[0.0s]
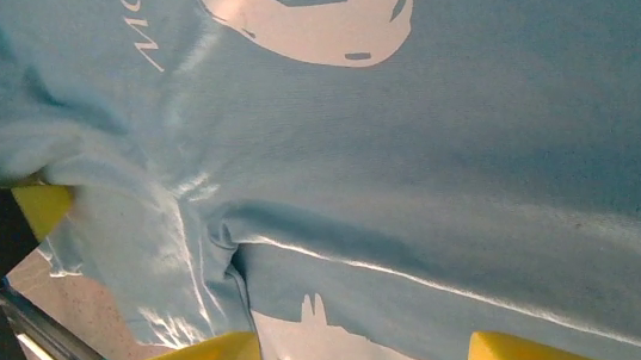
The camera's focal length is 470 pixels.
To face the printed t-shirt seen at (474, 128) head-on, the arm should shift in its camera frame up.
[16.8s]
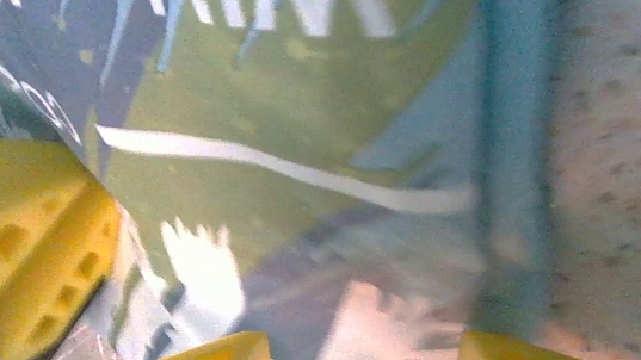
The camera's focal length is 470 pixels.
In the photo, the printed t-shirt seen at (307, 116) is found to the left of the gripper.
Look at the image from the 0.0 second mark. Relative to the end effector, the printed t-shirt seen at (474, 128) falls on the right.
